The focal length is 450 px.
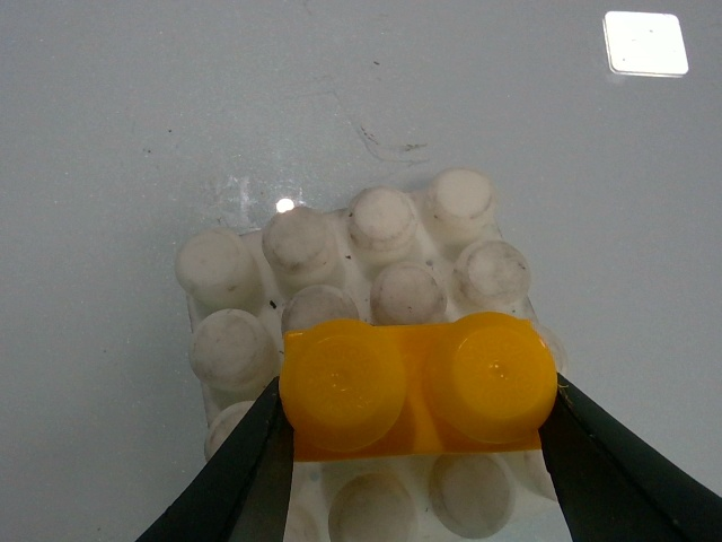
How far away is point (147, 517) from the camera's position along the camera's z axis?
15.1cm

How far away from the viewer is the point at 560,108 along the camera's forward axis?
21.3cm

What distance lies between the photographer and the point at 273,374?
144mm

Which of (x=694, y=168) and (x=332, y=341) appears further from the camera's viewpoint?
(x=694, y=168)

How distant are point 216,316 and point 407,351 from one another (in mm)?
72

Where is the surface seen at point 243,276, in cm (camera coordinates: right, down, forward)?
(-3.9, 0.0, 15.0)

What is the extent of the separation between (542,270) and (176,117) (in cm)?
17.8

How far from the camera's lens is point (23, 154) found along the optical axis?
0.203 m

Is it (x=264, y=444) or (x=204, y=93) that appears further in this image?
(x=204, y=93)

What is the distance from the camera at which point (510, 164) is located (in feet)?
0.661

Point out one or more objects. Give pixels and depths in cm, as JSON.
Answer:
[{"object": "yellow block", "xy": [421, 394], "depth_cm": 9.5}]

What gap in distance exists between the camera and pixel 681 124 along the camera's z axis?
8.30 inches

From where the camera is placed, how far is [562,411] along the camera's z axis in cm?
8.4

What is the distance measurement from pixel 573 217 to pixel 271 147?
13.7 centimetres

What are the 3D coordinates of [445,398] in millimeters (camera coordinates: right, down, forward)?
(16, 23, 86)

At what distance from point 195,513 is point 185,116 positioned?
0.631ft

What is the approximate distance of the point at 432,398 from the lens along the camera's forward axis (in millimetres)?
91

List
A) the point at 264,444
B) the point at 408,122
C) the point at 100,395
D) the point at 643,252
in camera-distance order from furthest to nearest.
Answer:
the point at 408,122 > the point at 643,252 > the point at 100,395 > the point at 264,444
